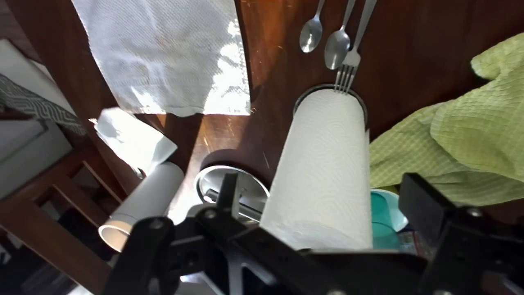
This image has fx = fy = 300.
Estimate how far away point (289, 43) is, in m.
0.46
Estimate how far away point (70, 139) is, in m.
1.89
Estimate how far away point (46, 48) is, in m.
0.58
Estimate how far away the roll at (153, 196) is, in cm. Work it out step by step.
Actual span ~ 20.9 cm
Endpoints: (109, 245), (180, 169)
Apparent span = sqrt((180 - 109)**2 + (245 - 169)**2) = 104 px
Depth = focal length * actual span / apparent span = 300 * 20.9 / 104 = 60.3 cm
